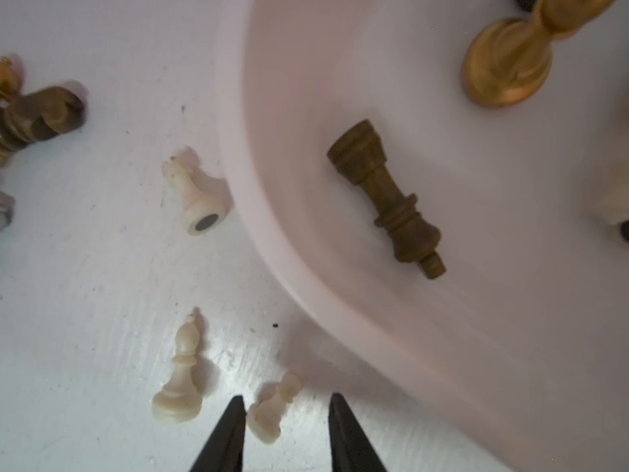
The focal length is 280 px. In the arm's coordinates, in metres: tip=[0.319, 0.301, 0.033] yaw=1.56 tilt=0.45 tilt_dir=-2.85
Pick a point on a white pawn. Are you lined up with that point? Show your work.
White pawn: pixel (270, 412)
Going straight down, the gripper lands at: (299, 372)
Error right in the image ≈ -0.013 m
Error up in the image ≈ -0.017 m
Image right, in the arm's axes = (cos(yaw), sin(yaw)) = (cos(1.56), sin(1.56)) = (0.011, 1.000)
Image up, in the arm's axes = (-sin(yaw), cos(yaw)) = (-1.000, 0.011)
Move = error right · image right + error up · image up = -0.013 · (0.011, 1.000) + (-0.017) · (-1.000, 0.011) = (0.017, -0.013) m
Goal = tip + move = (0.319, 0.301) + (0.017, -0.013) = (0.336, 0.288) m
Length of the move = √(0.017² + (-0.013)²) = 0.021 m
Lined up (within 0.02 m)? 0.021 ≥ 0.02, so no
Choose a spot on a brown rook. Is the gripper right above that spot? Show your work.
Brown rook: pixel (382, 195)
Going straight down, the gripper lands at: (299, 372)
Error right in the image ≈ 0.030 m
Error up in the image ≈ 0.068 m
Image right, in the arm's axes = (cos(yaw), sin(yaw)) = (cos(1.56), sin(1.56)) = (0.011, 1.000)
Image up, in the arm's axes = (-sin(yaw), cos(yaw)) = (-1.000, 0.011)
Move = error right · image right + error up · image up = 0.030 · (0.011, 1.000) + 0.068 · (-1.000, 0.011) = (-0.068, 0.031) m
Goal = tip + move = (0.319, 0.301) + (-0.068, 0.031) = (0.251, 0.332) m
Length of the move = √((-0.068)² + 0.031²) = 0.075 m
Lined up (within 0.02 m)? 0.075 ≥ 0.02, so no
